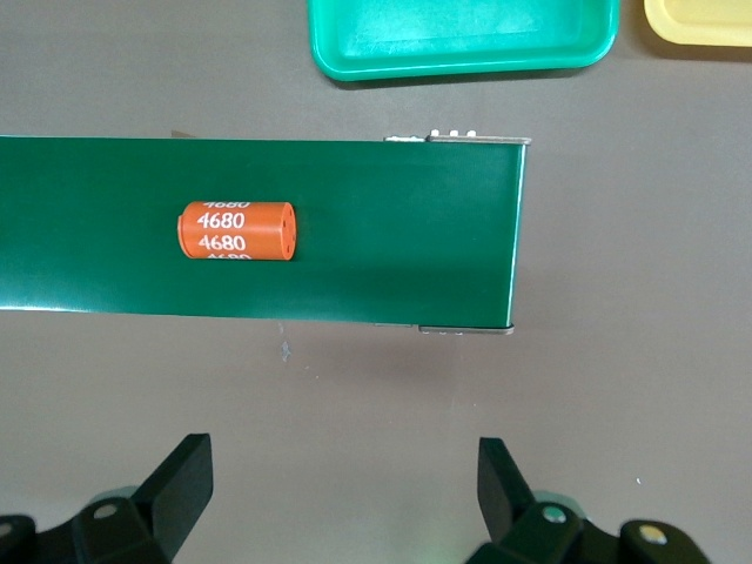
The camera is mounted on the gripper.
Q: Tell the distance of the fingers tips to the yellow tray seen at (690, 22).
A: around 0.435 metres
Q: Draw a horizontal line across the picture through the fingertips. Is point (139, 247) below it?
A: no
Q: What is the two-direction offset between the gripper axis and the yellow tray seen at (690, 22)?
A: right 0.269 metres, up 0.249 metres
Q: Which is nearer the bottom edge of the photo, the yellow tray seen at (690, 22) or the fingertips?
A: the fingertips
